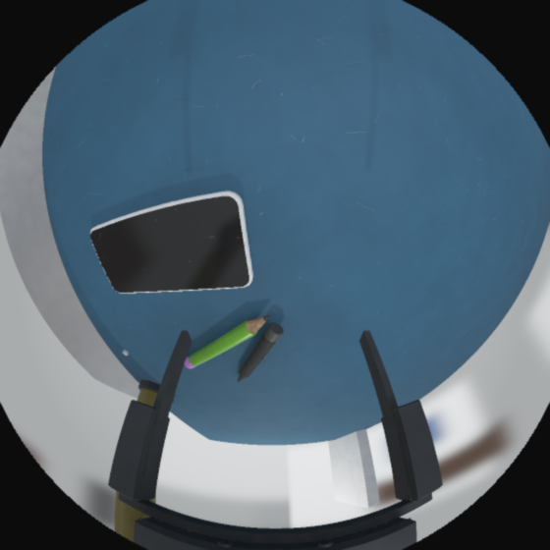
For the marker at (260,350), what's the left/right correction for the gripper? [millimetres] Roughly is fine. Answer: Estimate: 15 mm to the left.
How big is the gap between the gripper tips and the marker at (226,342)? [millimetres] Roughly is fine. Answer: approx 91 mm
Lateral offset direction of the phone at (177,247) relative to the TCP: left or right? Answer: I'm going with left.
